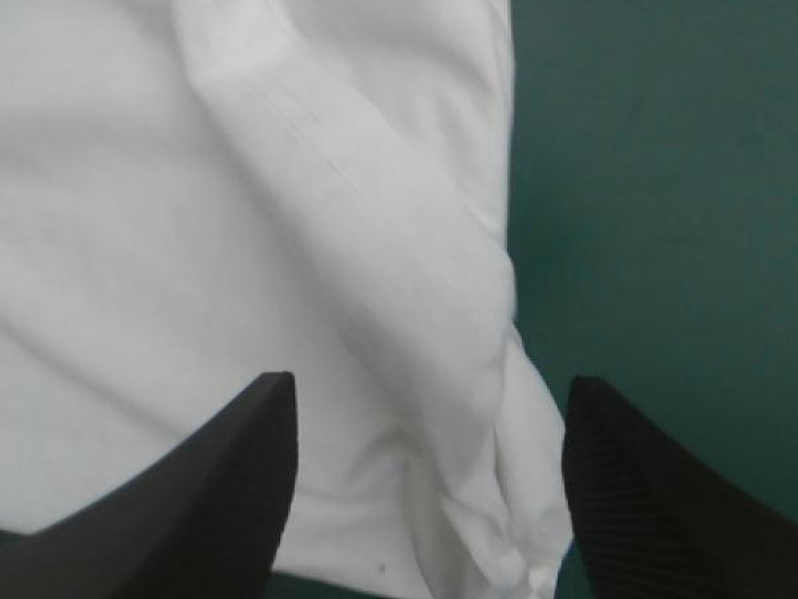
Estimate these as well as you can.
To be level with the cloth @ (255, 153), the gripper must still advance 10 cm.
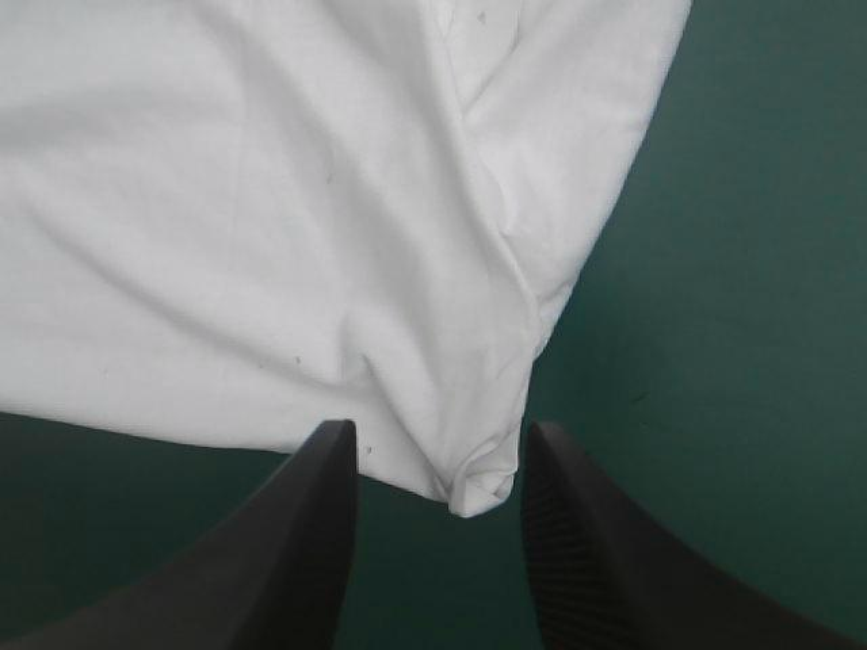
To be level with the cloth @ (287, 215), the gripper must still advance 18 cm.
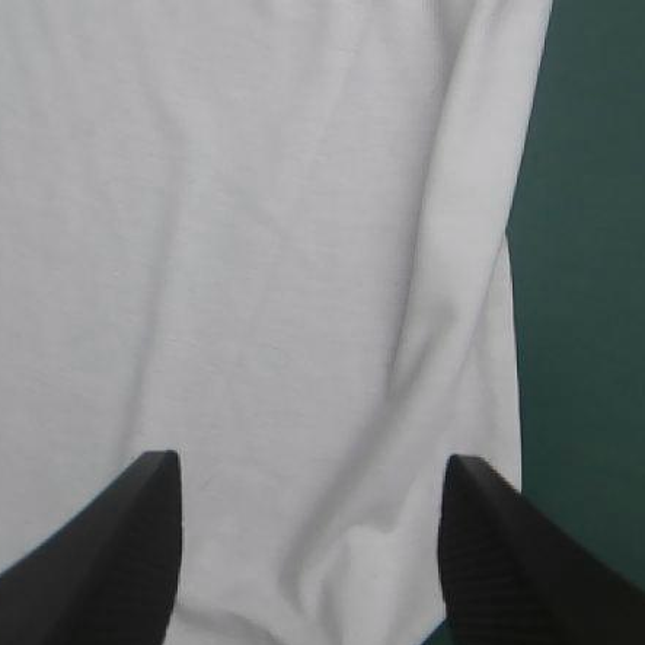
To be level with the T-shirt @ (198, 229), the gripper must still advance 20 cm.
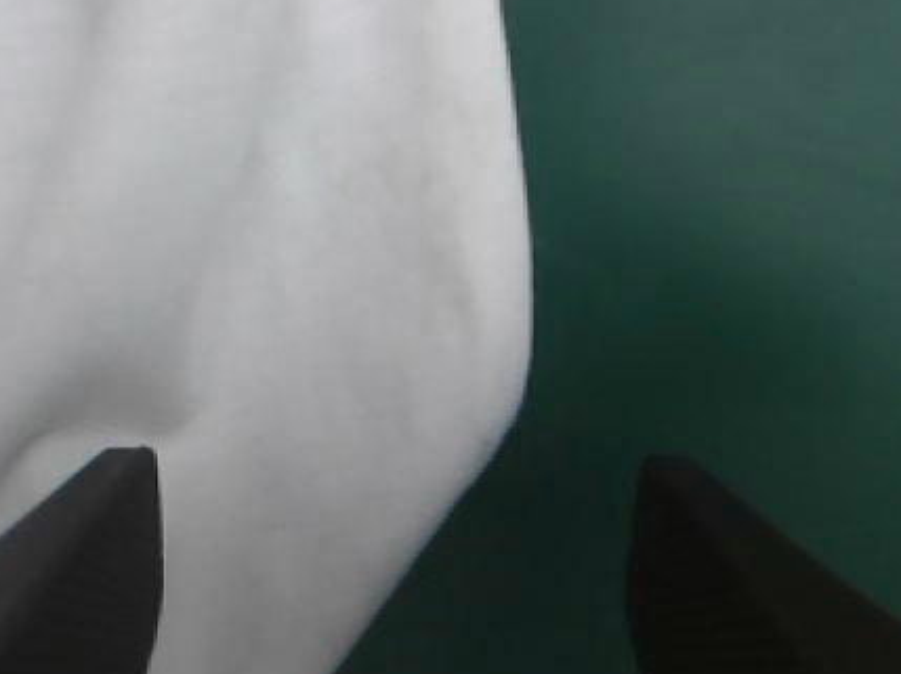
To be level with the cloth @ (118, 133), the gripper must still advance 3 cm.
